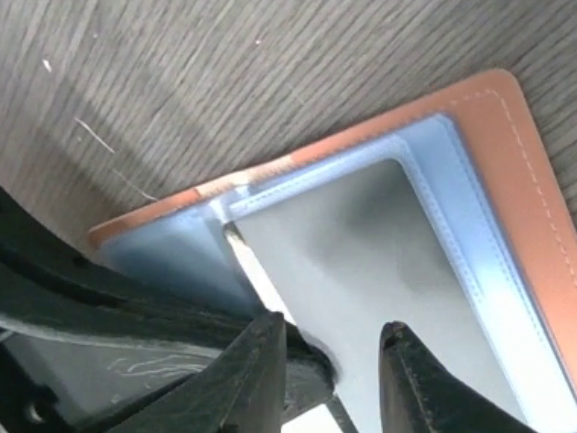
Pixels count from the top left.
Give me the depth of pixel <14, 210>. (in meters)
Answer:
0.201 m
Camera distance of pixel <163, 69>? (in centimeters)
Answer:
18.5 cm
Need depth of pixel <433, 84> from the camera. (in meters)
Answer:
0.145 m
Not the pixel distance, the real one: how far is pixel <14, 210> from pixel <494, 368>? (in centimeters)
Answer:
14.5 cm
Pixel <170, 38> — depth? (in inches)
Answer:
7.0 in
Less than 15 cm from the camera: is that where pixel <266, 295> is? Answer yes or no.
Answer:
no
